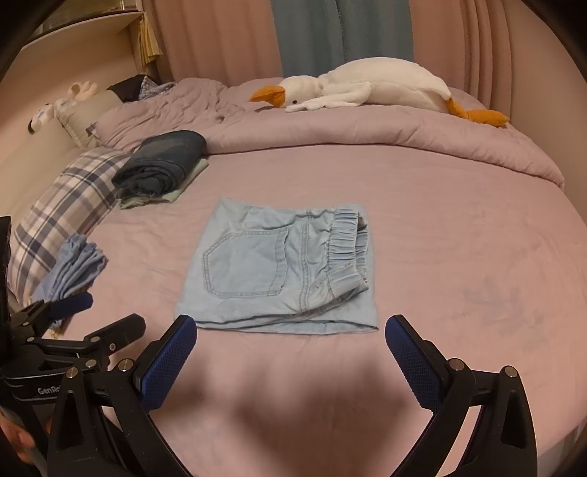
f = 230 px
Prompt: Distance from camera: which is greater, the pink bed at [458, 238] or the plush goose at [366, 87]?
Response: The plush goose

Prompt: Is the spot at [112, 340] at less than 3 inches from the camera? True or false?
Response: False

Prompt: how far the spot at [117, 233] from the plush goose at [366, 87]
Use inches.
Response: 30.9 inches

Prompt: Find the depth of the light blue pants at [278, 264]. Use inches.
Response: 10.9 inches

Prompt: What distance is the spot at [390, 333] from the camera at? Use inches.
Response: 4.1 inches

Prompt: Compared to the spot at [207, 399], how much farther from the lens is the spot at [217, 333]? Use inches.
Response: 2.1 inches

